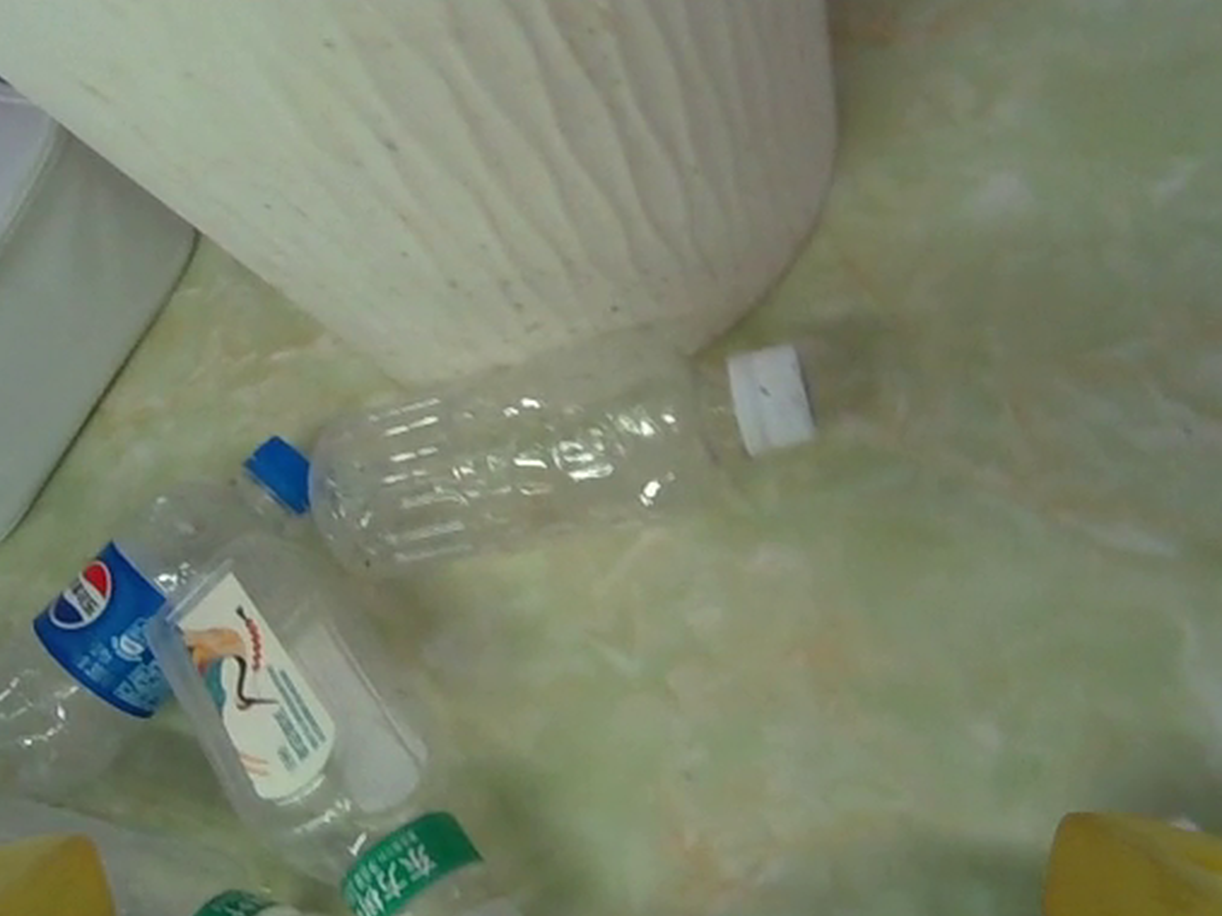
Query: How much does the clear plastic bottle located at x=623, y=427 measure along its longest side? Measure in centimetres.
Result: Approximately 16.5 cm.
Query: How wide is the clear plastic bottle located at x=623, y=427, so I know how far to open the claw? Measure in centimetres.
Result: It's about 5.5 cm across.
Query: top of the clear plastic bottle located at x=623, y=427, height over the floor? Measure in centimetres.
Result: It reaches 6.0 cm.
